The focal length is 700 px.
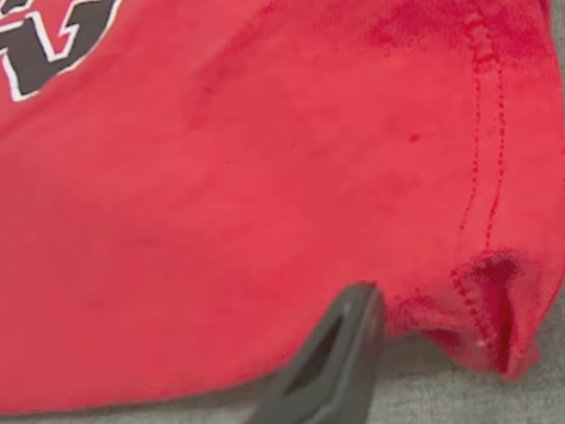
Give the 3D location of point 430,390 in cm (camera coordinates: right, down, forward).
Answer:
(2.6, 3.2, 12.1)

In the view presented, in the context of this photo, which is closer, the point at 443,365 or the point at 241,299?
the point at 443,365

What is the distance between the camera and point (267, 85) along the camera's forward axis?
0.579 ft

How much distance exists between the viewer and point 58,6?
0.884ft

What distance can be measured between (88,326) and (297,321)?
6.2 centimetres

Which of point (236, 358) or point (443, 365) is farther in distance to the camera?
point (236, 358)

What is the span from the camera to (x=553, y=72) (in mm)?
129

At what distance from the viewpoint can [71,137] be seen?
0.217m

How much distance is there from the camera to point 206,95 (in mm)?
192

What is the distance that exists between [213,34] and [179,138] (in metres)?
0.030

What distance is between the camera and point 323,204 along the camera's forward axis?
15.3cm

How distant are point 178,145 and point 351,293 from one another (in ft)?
0.325

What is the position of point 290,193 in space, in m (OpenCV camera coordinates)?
(0.002, -0.004, 0.160)

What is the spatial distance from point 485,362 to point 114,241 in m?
0.102

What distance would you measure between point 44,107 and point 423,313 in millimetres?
156

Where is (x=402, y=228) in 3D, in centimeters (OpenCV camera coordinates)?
(2.3, 0.3, 13.7)

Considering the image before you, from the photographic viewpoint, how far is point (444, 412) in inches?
4.63

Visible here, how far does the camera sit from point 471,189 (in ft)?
0.428

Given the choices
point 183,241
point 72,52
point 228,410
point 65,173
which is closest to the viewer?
point 228,410

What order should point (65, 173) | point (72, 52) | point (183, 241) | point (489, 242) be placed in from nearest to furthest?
point (489, 242) → point (183, 241) → point (65, 173) → point (72, 52)

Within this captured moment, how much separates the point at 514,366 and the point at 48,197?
0.140 meters

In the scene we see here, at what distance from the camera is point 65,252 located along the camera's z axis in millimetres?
196

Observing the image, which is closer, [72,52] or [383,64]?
[383,64]
